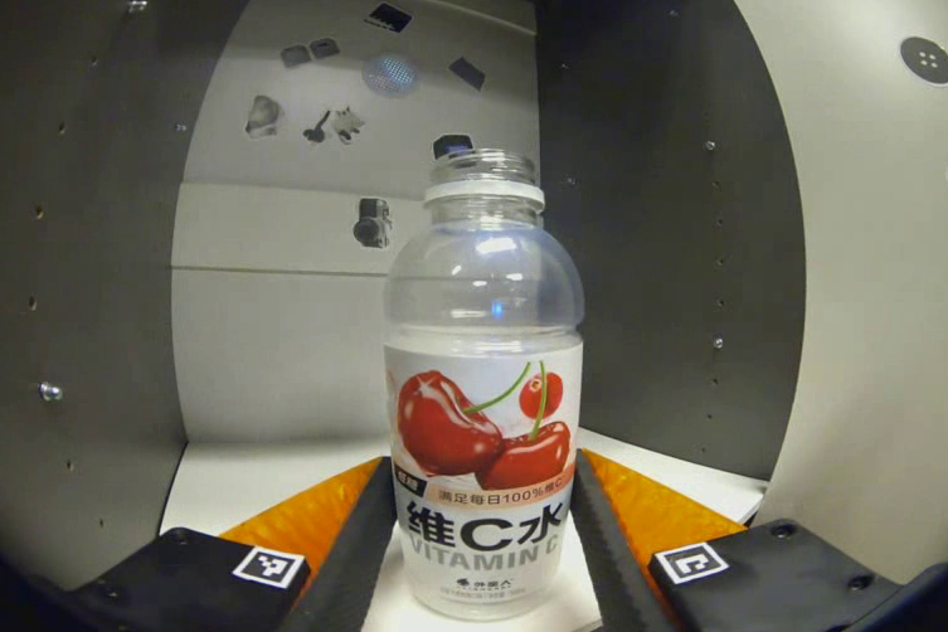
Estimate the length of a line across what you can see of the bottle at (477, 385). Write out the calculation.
Actual size ≈ 5.6 cm
Opposite edges: (387, 385), (581, 385)
Size in the image = 581 - 387 = 194 px
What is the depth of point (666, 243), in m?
0.288
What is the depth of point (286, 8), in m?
0.298
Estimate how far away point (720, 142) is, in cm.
24.1
